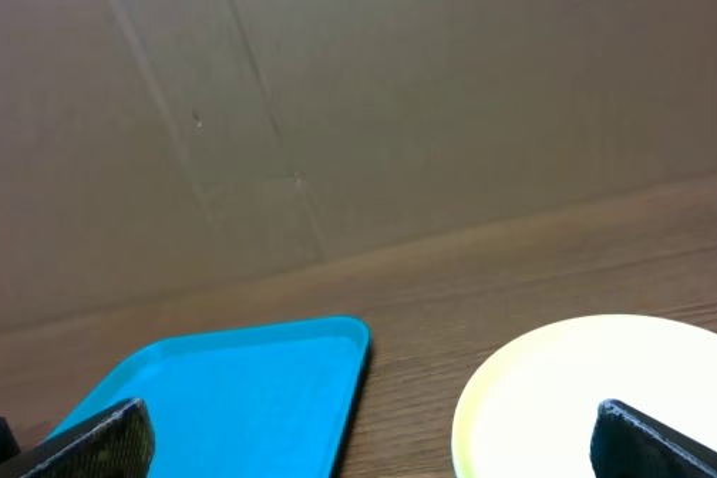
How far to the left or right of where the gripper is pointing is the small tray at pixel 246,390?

Around 11.5 centimetres to the left.

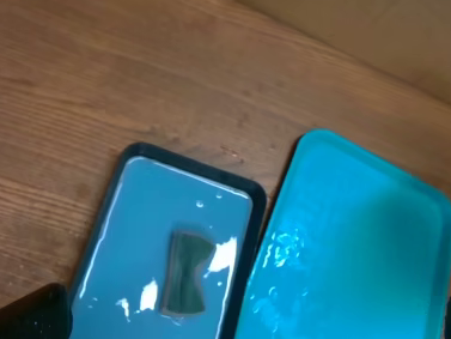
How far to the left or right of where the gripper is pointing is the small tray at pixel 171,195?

Around 11.2 centimetres to the left.

